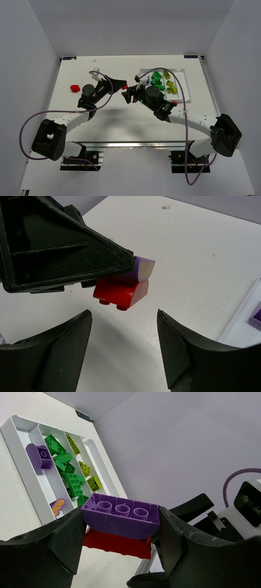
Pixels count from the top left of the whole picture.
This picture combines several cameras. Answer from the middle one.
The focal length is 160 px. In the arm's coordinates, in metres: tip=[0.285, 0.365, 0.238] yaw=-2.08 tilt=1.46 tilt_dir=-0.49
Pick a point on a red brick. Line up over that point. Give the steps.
Red brick: pixel (120, 292)
Going straight down, the gripper lands at: (123, 314)
Gap right in the image ≈ 0.005 m
Gap up in the image ≈ 0.002 m
Image right, in the arm's axes = (cos(yaw), sin(yaw)) = (cos(-2.08), sin(-2.08)) = (-0.487, -0.873)
Image up, in the arm's axes = (-sin(yaw), cos(yaw)) = (0.873, -0.487)
Move = gap right × image right + gap up × image up = 0.005 × (-0.487, -0.873) + 0.002 × (0.873, -0.487) = (-0.001, -0.005) m
Goal = tip + move = (0.285, 0.365) + (-0.001, -0.005) = (0.284, 0.360) m
Length of the move = √((-0.001)² + (-0.005)²) = 0.005 m
Lined up to begin with (within 0.02 m)? 0.005 < 0.02, so yes
